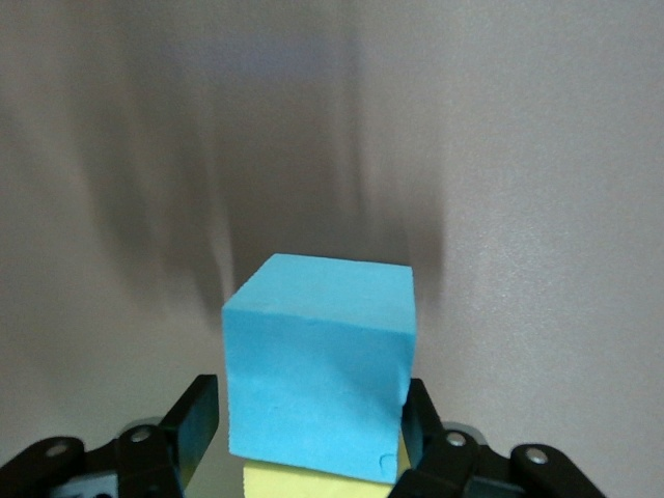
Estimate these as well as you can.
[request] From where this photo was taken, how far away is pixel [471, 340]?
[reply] The camera is separated from pixel [471, 340] by 17.9 centimetres.
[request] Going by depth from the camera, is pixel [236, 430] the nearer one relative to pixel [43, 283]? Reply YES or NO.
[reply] YES
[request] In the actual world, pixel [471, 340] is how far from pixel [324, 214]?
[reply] Pixel [471, 340] and pixel [324, 214] sit about 8.6 centimetres from each other.
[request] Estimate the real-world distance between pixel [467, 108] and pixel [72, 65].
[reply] The 3D distance between pixel [467, 108] and pixel [72, 65] comes to 16.3 centimetres.
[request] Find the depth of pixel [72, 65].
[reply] Relative to the camera, pixel [72, 65] sits at a depth of 16.7 centimetres.
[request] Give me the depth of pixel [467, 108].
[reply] Along the camera's viewing axis, pixel [467, 108] is 15.1 centimetres out.
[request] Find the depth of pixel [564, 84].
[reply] The distance from the camera to pixel [564, 84] is 14.4 centimetres.
